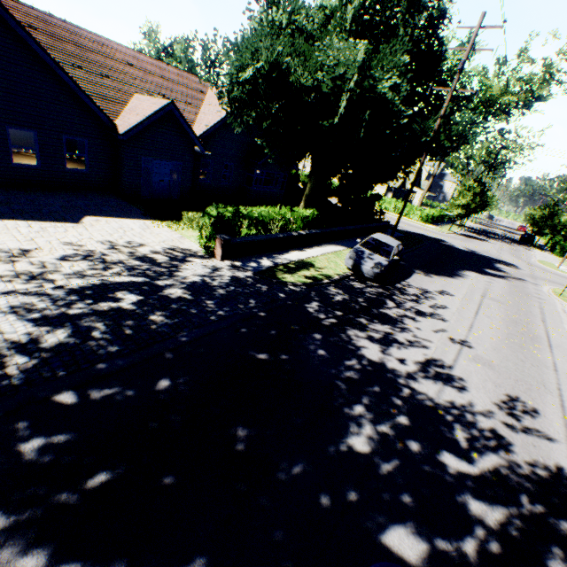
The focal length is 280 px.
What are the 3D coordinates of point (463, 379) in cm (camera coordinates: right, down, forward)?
(500, 266, 786)

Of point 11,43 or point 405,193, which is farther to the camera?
point 405,193

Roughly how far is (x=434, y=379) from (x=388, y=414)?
2.32m

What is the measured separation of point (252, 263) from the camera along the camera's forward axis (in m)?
11.5

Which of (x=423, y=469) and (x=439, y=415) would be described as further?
(x=439, y=415)

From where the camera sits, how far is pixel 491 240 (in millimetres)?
39781

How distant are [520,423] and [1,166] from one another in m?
20.9

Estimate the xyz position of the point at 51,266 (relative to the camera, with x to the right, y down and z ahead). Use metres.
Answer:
(-6.58, -0.49, 8.05)

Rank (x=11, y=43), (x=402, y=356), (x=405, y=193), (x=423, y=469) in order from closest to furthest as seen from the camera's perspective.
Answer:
1. (x=423, y=469)
2. (x=402, y=356)
3. (x=11, y=43)
4. (x=405, y=193)

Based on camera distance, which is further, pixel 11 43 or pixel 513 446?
pixel 11 43

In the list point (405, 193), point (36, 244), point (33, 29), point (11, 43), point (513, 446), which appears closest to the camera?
point (513, 446)

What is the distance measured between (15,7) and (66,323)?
1832cm

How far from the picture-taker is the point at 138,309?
7.09m

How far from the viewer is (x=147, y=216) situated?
547 inches

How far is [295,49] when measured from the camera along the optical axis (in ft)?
42.6

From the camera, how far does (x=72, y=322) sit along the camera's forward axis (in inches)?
242

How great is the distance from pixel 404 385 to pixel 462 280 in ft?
43.1

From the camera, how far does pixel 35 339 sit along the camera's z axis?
5.50m

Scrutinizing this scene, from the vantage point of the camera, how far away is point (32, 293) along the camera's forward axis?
6793 millimetres

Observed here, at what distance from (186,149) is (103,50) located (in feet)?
23.1

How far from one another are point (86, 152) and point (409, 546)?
19.1 m

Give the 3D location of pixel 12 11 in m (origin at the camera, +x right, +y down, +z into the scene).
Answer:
(-13.00, -13.04, 13.62)

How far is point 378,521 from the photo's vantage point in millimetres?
4133
